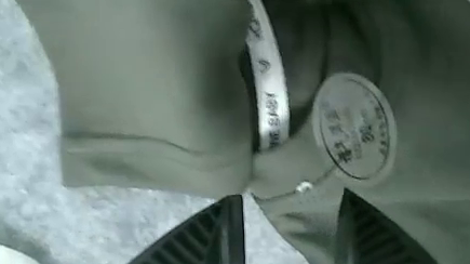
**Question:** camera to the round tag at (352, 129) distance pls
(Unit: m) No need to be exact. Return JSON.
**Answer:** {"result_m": 0.17}

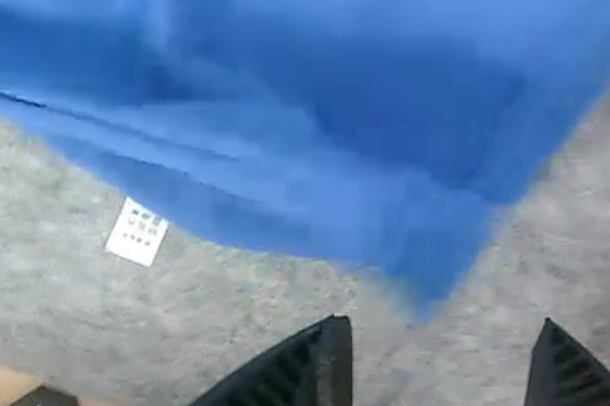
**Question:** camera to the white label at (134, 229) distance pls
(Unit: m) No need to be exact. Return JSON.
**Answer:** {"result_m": 0.21}

